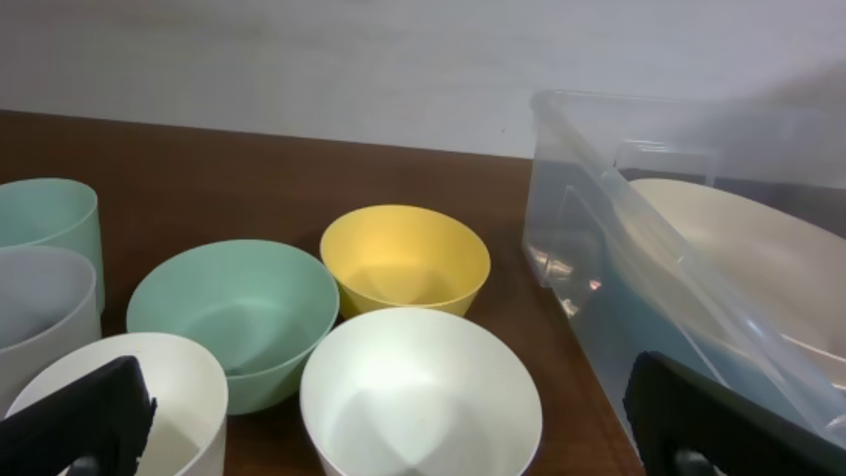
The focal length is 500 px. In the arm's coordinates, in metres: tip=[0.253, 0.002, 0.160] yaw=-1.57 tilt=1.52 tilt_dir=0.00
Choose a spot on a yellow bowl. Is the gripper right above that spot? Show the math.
Yellow bowl: pixel (403, 257)
Going straight down, the gripper lands: below the image
Offset right in the image ≈ 0.023 m
Offset up in the image ≈ 0.269 m
Image right, in the arm's axes = (cos(yaw), sin(yaw)) = (cos(-1.57), sin(-1.57)) = (0.001, -1.000)
Image up, in the arm's axes = (-sin(yaw), cos(yaw)) = (1.000, 0.001)
Move = offset right · image right + offset up · image up = 0.023 · (0.001, -1.000) + 0.269 · (1.000, 0.001) = (0.269, -0.023) m
Target = tip + move = (0.253, 0.002) + (0.269, -0.023) = (0.522, -0.021) m
Length of the move = √(0.269² + (-0.023)²) = 0.270 m
Lined up (within 0.02 m)? 0.270 ≥ 0.02, so no
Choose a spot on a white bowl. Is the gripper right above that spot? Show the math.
White bowl: pixel (420, 408)
Going straight down, the gripper lands: below the image
Offset right in the image ≈ 0.032 m
Offset up in the image ≈ 0.127 m
Image right, in the arm's axes = (cos(yaw), sin(yaw)) = (cos(-1.57), sin(-1.57)) = (0.001, -1.000)
Image up, in the arm's axes = (-sin(yaw), cos(yaw)) = (1.000, 0.001)
Move = offset right · image right + offset up · image up = 0.032 · (0.001, -1.000) + 0.127 · (1.000, 0.001) = (0.127, -0.032) m
Target = tip + move = (0.253, 0.002) + (0.127, -0.032) = (0.380, -0.030) m
Length of the move = √(0.127² + (-0.032)²) = 0.131 m
Lined up (within 0.02 m)? 0.131 ≥ 0.02, so no
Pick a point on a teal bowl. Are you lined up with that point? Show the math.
Teal bowl: pixel (243, 295)
Going straight down, the gripper lands: below the image
Offset right in the image ≈ -0.090 m
Offset up in the image ≈ 0.205 m
Image right, in the arm's axes = (cos(yaw), sin(yaw)) = (cos(-1.57), sin(-1.57)) = (0.001, -1.000)
Image up, in the arm's axes = (-sin(yaw), cos(yaw)) = (1.000, 0.001)
Move = offset right · image right + offset up · image up = -0.090 · (0.001, -1.000) + 0.205 · (1.000, 0.001) = (0.205, 0.090) m
Target = tip + move = (0.253, 0.002) + (0.205, 0.090) = (0.458, 0.092) m
Length of the move = √(0.205² + 0.090²) = 0.224 m
Lined up (within 0.02 m)? 0.224 ≥ 0.02, so no
